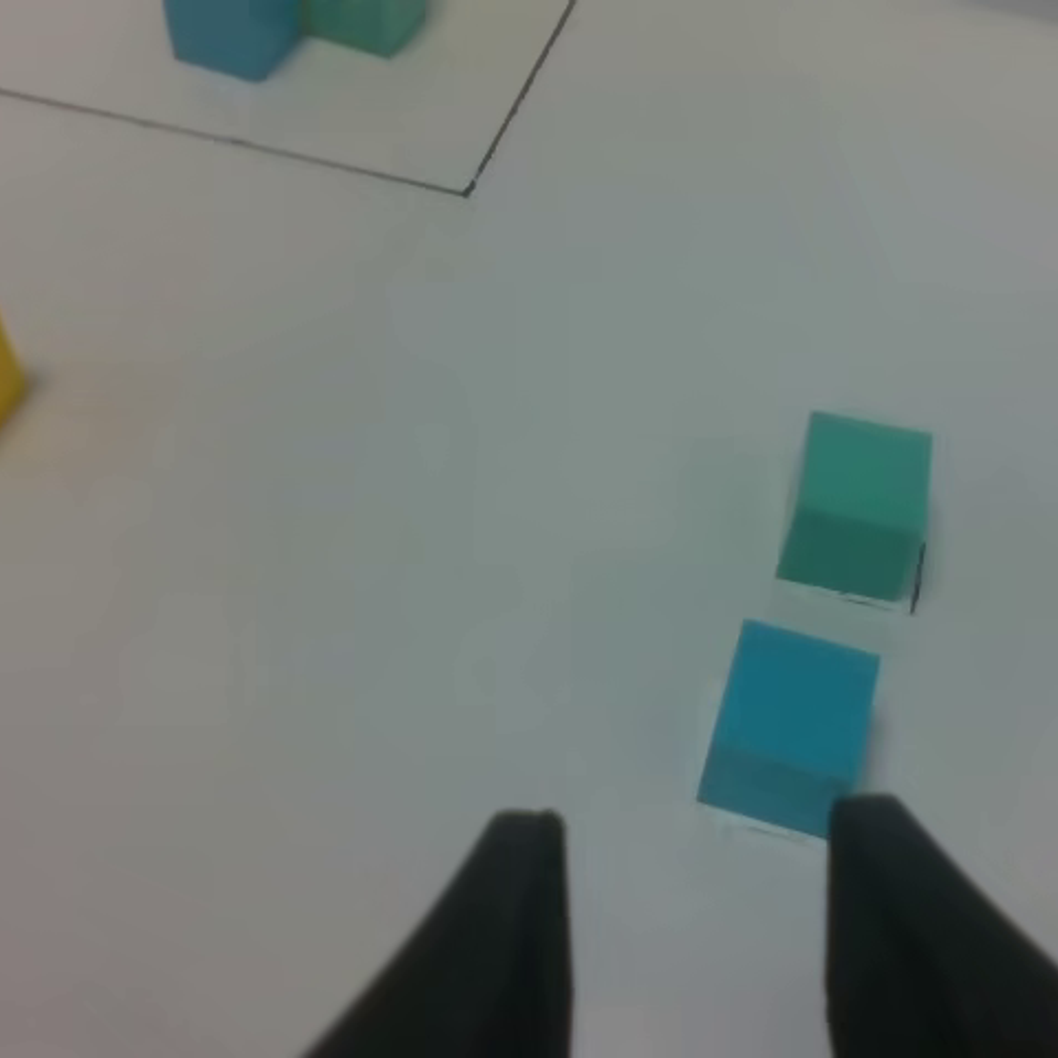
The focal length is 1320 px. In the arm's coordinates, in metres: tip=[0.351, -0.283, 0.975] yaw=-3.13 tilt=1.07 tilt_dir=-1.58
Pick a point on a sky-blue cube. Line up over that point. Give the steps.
Sky-blue cube: at (792, 724)
Spot straight below the gripper: below the image
Error right in the image ≈ 0.047 m
Error up in the image ≈ 0.133 m
Image right, in the arm's axes = (cos(yaw), sin(yaw)) = (cos(-3.13), sin(-3.13)) = (-1.000, -0.012)
Image up, in the arm's axes = (-sin(yaw), cos(yaw)) = (0.012, -1.000)
Move = error right × image right + error up × image up = 0.047 × (-1.000, -0.012) + 0.133 × (0.012, -1.000) = (-0.045, -0.134) m
Goal = tip + move = (0.351, -0.283) + (-0.045, -0.134) = (0.306, -0.417) m
Distance to move = √((-0.045)² + (-0.134)²) = 0.141 m
Lined up before moving (within 0.02 m)? 0.141 ≥ 0.02, so no
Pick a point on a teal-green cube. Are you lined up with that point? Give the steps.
Teal-green cube: at (858, 505)
Spot straight below the gripper: below the image
Error right in the image ≈ 0.073 m
Error up in the image ≈ 0.211 m
Image right, in the arm's axes = (cos(yaw), sin(yaw)) = (cos(-3.13), sin(-3.13)) = (-1.000, -0.012)
Image up, in the arm's axes = (-sin(yaw), cos(yaw)) = (0.012, -1.000)
Move = error right × image right + error up × image up = 0.073 × (-1.000, -0.012) + 0.211 × (0.012, -1.000) = (-0.070, -0.212) m
Goal = tip + move = (0.351, -0.283) + (-0.070, -0.212) = (0.281, -0.495) m
Distance to move = √((-0.070)² + (-0.212)²) = 0.223 m
Lined up (within 0.02 m)? 0.223 ≥ 0.02, so no
